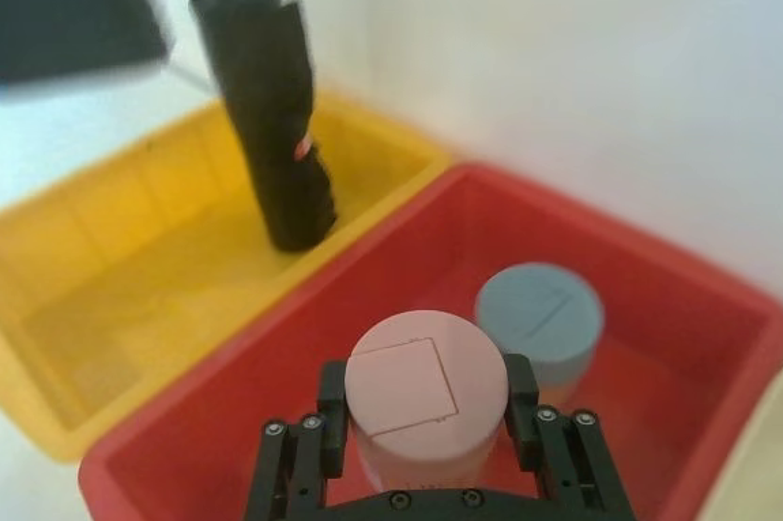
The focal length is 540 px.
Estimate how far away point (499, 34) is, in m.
0.27
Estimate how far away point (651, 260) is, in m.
0.25
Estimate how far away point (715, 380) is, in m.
0.27
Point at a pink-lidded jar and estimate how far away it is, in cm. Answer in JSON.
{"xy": [409, 411], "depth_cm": 15.4}
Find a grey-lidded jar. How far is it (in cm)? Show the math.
Pixel: (538, 314)
Edge pixels: (499, 272), (590, 360)
Span in the image = √((590 − 499)² + (360 − 272)²) = 127 px
Actual span ≈ 5.1 cm
Distance from the camera = focal length × actual span ÷ span in the image = 540 × 5.1 ÷ 127 = 21.7 cm
